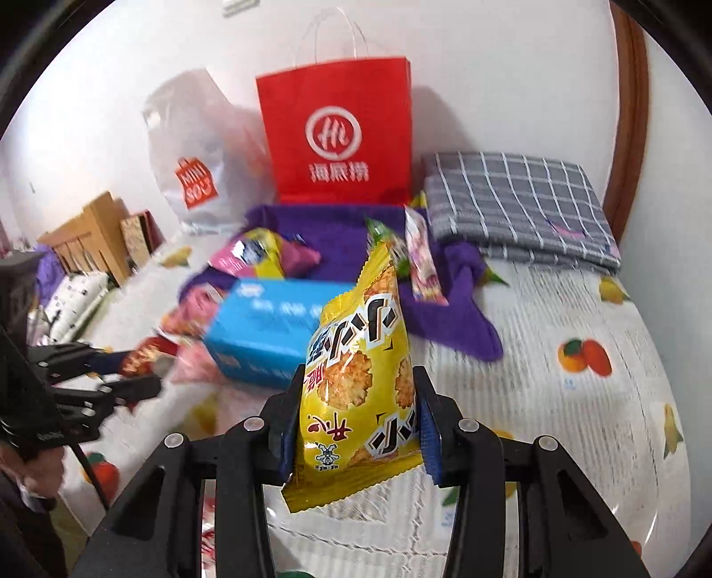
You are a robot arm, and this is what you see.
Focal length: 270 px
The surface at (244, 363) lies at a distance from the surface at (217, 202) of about 35.0 cm.
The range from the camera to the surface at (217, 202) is 42.4 cm.
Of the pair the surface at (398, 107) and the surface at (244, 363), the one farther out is the surface at (398, 107).
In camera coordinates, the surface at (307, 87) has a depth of 30.1 cm.
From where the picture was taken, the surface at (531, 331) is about 26.0 cm away.
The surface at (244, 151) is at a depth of 39.7 cm.
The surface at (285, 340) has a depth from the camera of 20.2 cm.
